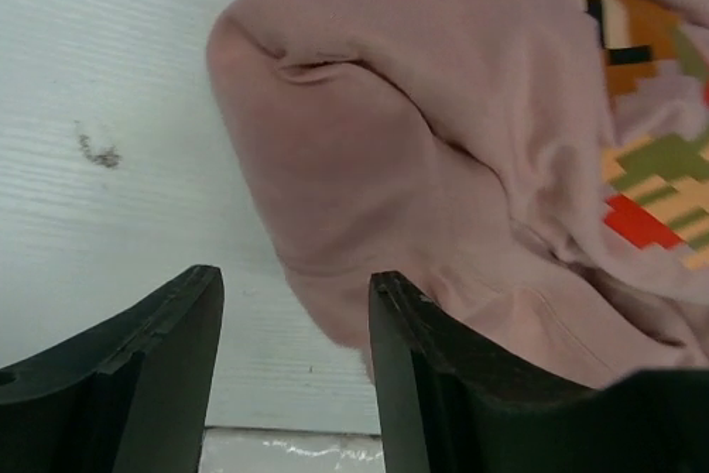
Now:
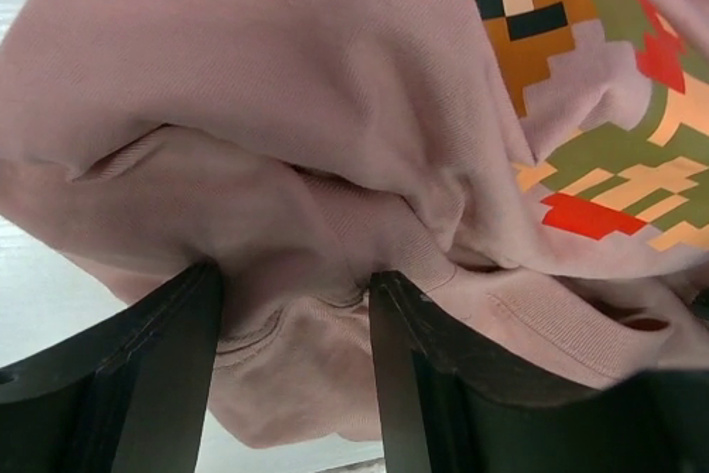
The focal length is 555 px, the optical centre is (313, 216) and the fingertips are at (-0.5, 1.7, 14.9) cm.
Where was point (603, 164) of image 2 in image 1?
[661, 171]
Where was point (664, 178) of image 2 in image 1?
[705, 197]
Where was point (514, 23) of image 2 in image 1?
[614, 54]
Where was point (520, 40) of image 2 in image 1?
[616, 65]
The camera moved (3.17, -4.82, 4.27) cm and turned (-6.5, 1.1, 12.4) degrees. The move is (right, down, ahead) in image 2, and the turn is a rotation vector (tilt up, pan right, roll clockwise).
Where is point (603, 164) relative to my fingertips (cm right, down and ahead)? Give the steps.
Same point in image 1: (661, 171)
Lens distortion: small
Corrected for the turn = (661, 171) rotated by (6.5, -1.1, -12.4) degrees = (630, 34)
Disparity in y = 34 - 164 = -130 px
Pixels from centre = 34 - 216 = -182 px
Depth = (focal length * move down - pixels from centre * move ahead) / disparity = (555 * (-4.82) - (-182) * 4.27) / (-130) = (-2675.1 - (-777.14)) / (-130) = -1897.96 / (-130) = 14.6 cm
Right of the camera = (x - centre x) * depth / focal length = (603 - 313) * 14.6 / 555 = 7.6 cm
Down from the camera = (y - centre y) * depth / focal length = (164 - 216) * 14.6 / 555 = -1.4 cm
Offset = (right, down, depth) - fingertips = (7.6, -1.4, 14.6) - (-0.5, 1.7, 14.9) = (8.1, -3.1, -0.3) cm
Would the fingertips close on that exact spot? no
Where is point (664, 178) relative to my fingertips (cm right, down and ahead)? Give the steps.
Same point in image 1: (705, 197)
Lens distortion: small
Corrected for the turn = (705, 197) rotated by (6.5, -1.1, -12.4) degrees = (676, 51)
Disparity in y = 51 - 178 = -127 px
Pixels from centre = 51 - 216 = -165 px
Depth = (focal length * move down - pixels from centre * move ahead) / disparity = (555 * (-4.82) - (-165) * 4.27) / (-127) = (-2675.1 - (-704.55)) / (-127) = -1970.55 / (-127) = 15.5 cm
Right of the camera = (x - centre x) * depth / focal length = (664 - 313) * 15.5 / 555 = 9.8 cm
Down from the camera = (y - centre y) * depth / focal length = (178 - 216) * 15.5 / 555 = -1.1 cm
Offset = (right, down, depth) - fingertips = (9.8, -1.1, 15.5) - (-0.5, 1.7, 14.9) = (10.3, -2.8, 0.6) cm
Would the fingertips close on that exact spot? no
